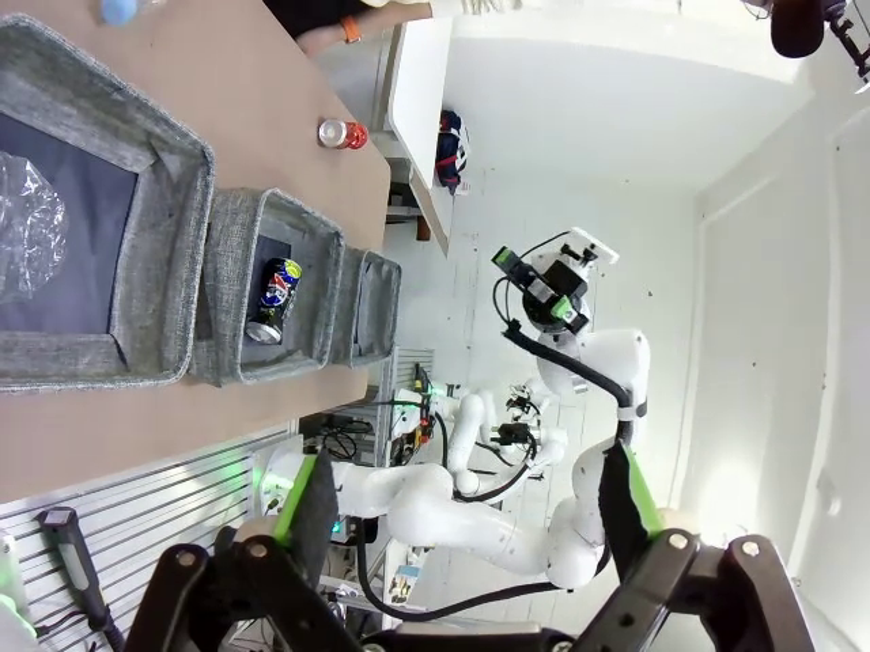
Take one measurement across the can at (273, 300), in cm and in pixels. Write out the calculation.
Physical size ≈ 12.2 cm
Edge pixels: (260, 343), (287, 259)
Apparent size = sqrt((287 - 260)^2 + (343 - 259)^2) = 88 px
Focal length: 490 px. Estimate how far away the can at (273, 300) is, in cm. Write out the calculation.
Depth = focal length * physical size / apparent size = 490 * 12.2 / 88 = 67.9 cm
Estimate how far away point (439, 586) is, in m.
3.417
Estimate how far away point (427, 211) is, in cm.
251.5
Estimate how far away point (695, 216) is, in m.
3.369
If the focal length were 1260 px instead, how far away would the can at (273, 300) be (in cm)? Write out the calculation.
Depth = focal length * physical size / apparent size = 1260 * 12.2 / 88 = 174.7 cm
